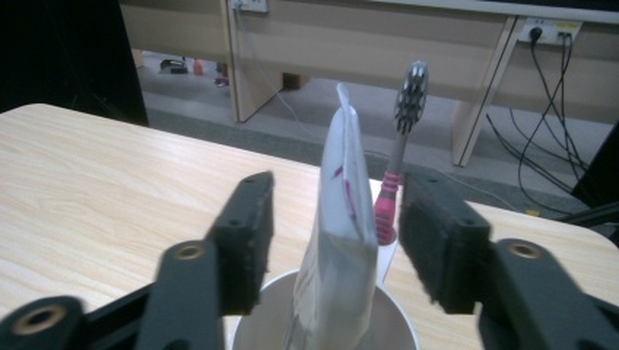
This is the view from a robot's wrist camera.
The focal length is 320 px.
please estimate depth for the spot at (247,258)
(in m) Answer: The spot at (247,258) appears at a camera distance of 0.072 m.
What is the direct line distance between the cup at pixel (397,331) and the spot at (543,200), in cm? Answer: The 3D distance between the cup at pixel (397,331) and the spot at (543,200) comes to 159.7 cm.
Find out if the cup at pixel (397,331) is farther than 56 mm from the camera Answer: Yes
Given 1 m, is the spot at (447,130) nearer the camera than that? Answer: No
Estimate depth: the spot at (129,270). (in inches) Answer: Measured from the camera, the spot at (129,270) is 10.4 in away.
